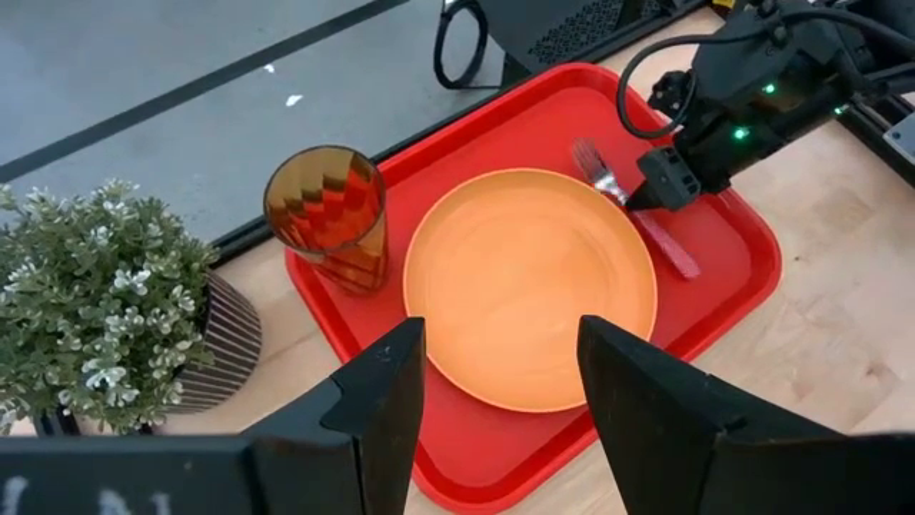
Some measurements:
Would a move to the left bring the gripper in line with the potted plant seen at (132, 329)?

yes

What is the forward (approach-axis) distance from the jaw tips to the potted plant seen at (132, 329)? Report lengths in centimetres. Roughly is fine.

14 centimetres

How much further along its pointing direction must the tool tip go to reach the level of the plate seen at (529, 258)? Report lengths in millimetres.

365 millimetres

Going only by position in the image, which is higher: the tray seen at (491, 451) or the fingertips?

the fingertips

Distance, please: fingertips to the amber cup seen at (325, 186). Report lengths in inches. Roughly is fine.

12 inches

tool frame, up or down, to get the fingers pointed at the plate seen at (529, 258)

down

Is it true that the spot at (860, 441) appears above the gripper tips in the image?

no

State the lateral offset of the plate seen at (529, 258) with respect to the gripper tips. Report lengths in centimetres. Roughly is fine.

6 centimetres to the right

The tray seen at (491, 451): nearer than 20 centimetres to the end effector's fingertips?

no

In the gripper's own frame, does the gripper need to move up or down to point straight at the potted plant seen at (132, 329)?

down

